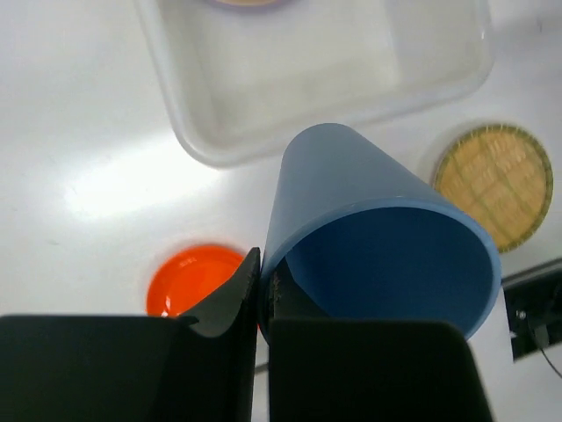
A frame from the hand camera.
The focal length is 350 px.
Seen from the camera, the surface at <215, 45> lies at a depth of 40.5 cm.
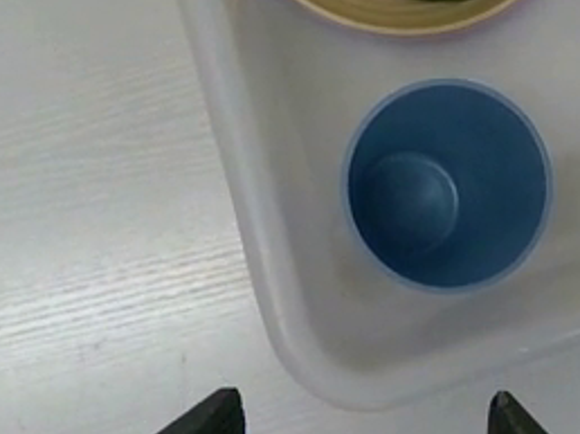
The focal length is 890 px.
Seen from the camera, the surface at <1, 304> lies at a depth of 49.3 cm.
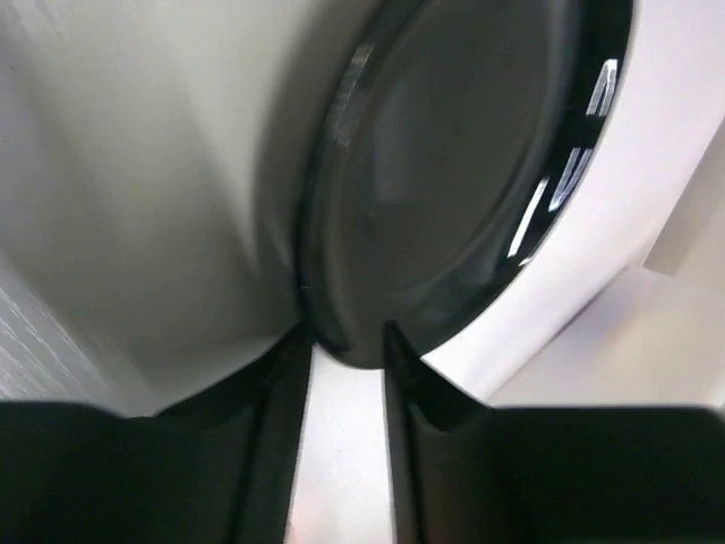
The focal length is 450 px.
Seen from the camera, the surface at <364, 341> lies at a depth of 17.3 cm.
